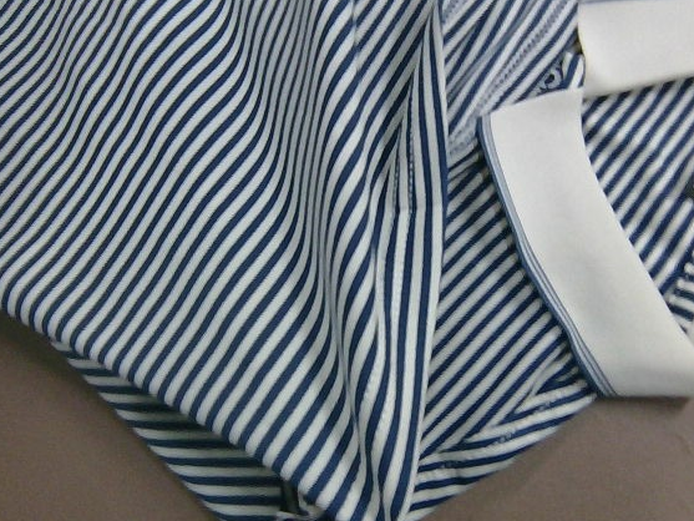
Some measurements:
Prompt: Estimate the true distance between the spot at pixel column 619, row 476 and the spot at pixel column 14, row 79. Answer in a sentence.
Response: Measured point to point, the spot at pixel column 619, row 476 and the spot at pixel column 14, row 79 are 28.6 cm apart.

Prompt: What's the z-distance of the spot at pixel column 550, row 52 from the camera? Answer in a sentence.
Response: Seen from the camera, the spot at pixel column 550, row 52 lies at a depth of 23.8 cm.

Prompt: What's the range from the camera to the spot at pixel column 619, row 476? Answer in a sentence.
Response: The spot at pixel column 619, row 476 sits 21.2 cm from the camera.

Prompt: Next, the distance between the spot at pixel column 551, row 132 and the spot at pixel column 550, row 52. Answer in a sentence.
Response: The segment joining the spot at pixel column 551, row 132 and the spot at pixel column 550, row 52 has a length of 3.7 cm.

